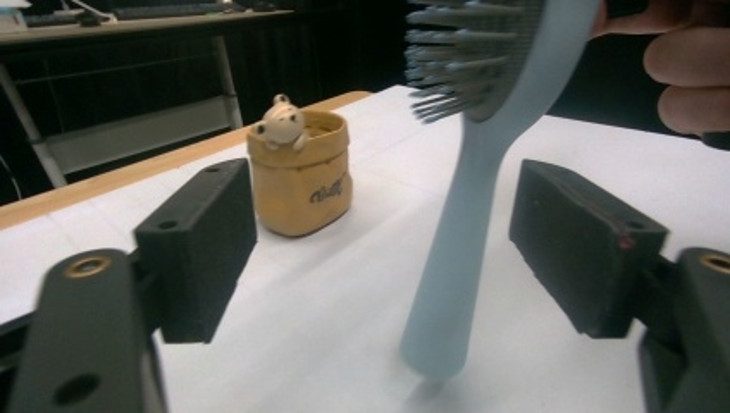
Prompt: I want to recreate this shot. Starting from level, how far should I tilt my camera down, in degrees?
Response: 33°

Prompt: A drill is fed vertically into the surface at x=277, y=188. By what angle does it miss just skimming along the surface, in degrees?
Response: 7°

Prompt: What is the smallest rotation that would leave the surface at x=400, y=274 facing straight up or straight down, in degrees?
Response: 0°

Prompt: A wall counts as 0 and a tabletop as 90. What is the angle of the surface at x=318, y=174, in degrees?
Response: 5°

